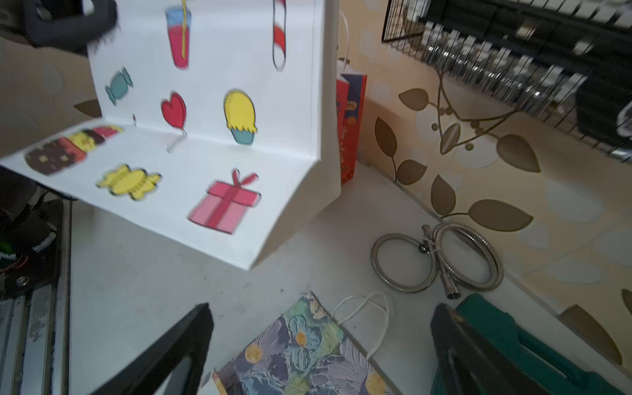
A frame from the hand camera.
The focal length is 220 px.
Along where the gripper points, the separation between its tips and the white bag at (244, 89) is 10cm.
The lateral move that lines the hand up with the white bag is 5cm left.
